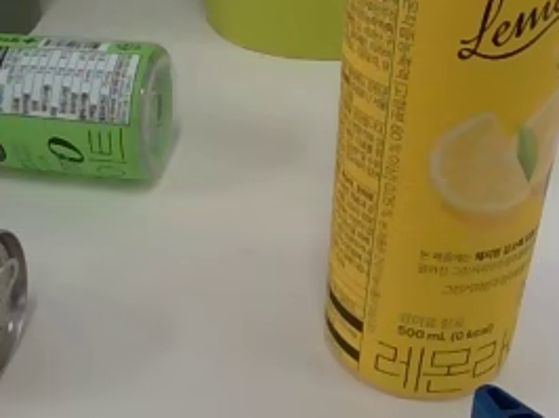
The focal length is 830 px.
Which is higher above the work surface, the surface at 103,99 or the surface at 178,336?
The surface at 103,99
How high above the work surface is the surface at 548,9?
Approximately 0.138 m
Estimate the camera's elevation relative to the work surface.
Approximately 0.215 m
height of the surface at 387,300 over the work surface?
Approximately 0.043 m
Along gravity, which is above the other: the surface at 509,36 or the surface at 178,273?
The surface at 509,36
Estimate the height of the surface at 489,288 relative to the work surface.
Approximately 0.050 m
